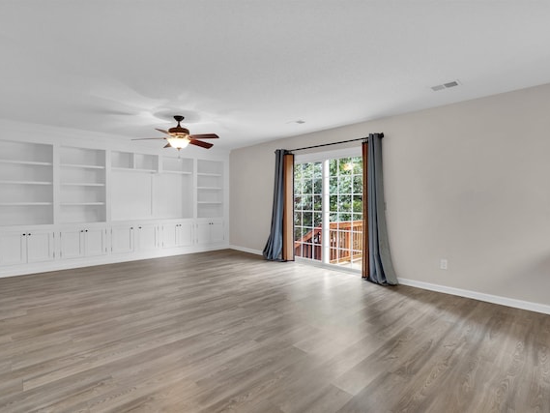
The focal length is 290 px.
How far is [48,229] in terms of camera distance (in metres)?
5.32

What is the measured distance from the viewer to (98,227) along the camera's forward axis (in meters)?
5.89

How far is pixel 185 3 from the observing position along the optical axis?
2.00 metres

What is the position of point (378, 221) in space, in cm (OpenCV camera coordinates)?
(166, 25, 465)

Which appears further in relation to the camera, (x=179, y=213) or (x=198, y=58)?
(x=179, y=213)

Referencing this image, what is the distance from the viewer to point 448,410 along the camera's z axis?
1.81 meters

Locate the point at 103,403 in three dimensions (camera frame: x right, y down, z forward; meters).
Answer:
(-1.09, 1.26, 1.86)

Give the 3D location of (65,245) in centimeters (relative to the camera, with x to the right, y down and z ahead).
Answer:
(-397, 73, 550)

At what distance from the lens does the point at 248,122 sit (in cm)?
495

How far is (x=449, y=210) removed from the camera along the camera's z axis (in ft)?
13.4

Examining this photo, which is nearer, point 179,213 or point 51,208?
point 51,208

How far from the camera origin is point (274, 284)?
14.9 feet

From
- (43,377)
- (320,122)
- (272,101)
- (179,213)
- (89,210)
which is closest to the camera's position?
(43,377)

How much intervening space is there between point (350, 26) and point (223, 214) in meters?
6.21

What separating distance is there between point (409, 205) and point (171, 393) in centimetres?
394

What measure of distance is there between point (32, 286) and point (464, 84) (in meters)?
6.51

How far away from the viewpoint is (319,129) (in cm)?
551

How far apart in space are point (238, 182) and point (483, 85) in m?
5.53

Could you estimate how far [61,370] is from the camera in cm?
223

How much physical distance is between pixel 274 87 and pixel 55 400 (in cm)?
340

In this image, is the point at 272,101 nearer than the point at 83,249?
Yes

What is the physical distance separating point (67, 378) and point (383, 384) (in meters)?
2.30

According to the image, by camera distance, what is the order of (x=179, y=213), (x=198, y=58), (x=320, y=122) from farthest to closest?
1. (x=179, y=213)
2. (x=320, y=122)
3. (x=198, y=58)
